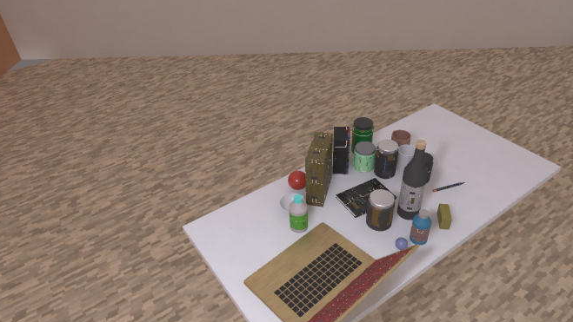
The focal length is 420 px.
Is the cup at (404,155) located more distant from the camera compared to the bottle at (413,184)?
Yes.
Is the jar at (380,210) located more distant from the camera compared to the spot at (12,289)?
No.
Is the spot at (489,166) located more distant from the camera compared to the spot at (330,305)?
Yes.
